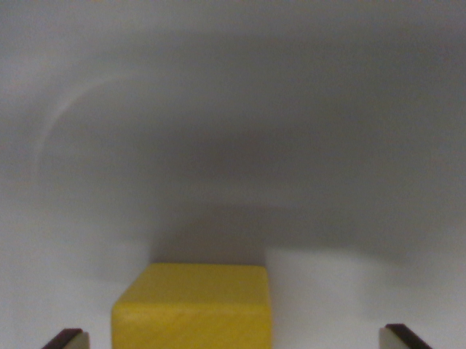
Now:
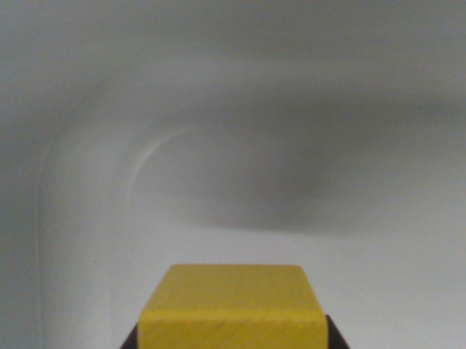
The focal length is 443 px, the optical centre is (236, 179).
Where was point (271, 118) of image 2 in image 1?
[224, 66]
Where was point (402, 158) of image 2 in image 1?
[397, 119]
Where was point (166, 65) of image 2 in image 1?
out of view
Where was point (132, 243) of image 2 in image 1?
[44, 233]
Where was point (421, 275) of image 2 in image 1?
[422, 273]
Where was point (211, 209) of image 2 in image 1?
[147, 187]
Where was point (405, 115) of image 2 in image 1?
[401, 61]
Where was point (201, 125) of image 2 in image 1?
[131, 75]
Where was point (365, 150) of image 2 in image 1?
[349, 108]
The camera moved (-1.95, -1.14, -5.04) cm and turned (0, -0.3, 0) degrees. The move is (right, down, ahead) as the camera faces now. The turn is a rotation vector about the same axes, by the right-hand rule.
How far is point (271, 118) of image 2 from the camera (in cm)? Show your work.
Match in image 1: (224, 66)
Lens distortion: small
Corrected for the turn = (224, 66) rotated by (0, 0.3, 0) degrees = (226, 66)
Parallax in y = 66 - 118 = -52 px
Pixels from centre = 66 - 179 = -113 px
Depth = (focal length * move down - pixels from centre * move ahead) / parallax = (443 * (-1.14) - (-113) * (-5.04)) / (-52) = (-505.02 - 569.52) / (-52) = -1074.54 / (-52) = 20.7 cm
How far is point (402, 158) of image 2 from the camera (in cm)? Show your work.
Match in image 1: (397, 119)
Lens distortion: small
Corrected for the turn = (397, 119) rotated by (0, 0.3, 0) degrees = (400, 119)
Parallax in y = 119 - 158 = -39 px
Pixels from centre = 119 - 179 = -60 px
Depth = (focal length * move down - pixels from centre * move ahead) / parallax = (443 * (-1.14) - (-60) * (-5.04)) / (-39) = (-505.02 - 302.4) / (-39) = -807.42 / (-39) = 20.7 cm
